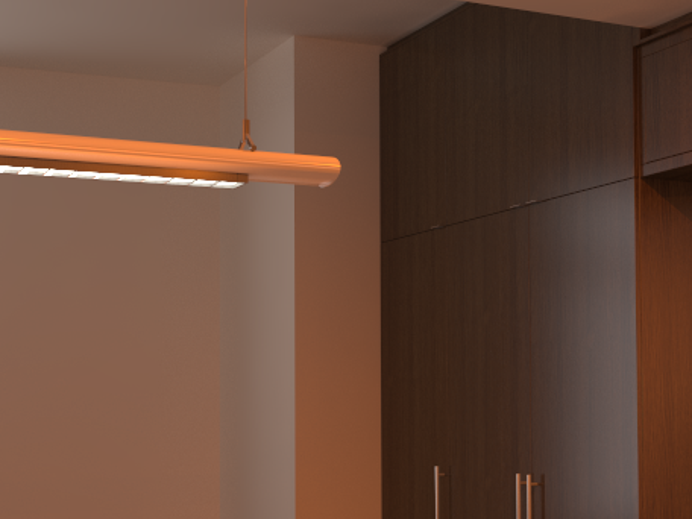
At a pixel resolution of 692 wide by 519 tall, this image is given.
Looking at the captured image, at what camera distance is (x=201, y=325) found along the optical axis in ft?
21.7

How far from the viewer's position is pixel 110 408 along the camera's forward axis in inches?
254

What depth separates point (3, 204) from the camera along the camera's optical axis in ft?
20.9

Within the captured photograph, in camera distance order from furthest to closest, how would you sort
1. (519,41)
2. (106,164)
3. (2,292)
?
(2,292)
(519,41)
(106,164)

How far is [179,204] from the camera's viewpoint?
262 inches

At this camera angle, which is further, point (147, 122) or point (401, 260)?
point (147, 122)

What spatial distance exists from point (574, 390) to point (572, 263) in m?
0.42

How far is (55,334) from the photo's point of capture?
21.0 feet

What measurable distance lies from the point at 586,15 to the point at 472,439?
1.74m

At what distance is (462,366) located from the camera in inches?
201

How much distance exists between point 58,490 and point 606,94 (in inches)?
133

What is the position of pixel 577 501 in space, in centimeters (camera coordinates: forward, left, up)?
(431, -75, -79)

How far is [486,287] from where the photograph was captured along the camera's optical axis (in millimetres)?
4956

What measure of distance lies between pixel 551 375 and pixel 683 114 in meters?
1.05

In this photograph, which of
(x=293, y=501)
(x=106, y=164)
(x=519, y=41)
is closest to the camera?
(x=106, y=164)

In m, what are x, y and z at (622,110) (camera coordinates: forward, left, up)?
(4.17, -0.86, 0.47)

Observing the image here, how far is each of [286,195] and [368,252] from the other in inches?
16.8

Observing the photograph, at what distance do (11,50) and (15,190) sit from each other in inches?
25.5

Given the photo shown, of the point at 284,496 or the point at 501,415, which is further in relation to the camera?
the point at 284,496

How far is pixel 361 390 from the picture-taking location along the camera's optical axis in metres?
5.78

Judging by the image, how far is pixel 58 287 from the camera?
642cm

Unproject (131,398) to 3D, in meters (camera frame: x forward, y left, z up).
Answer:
(6.48, 1.01, -0.66)

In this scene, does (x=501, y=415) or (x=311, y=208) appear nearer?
(x=501, y=415)
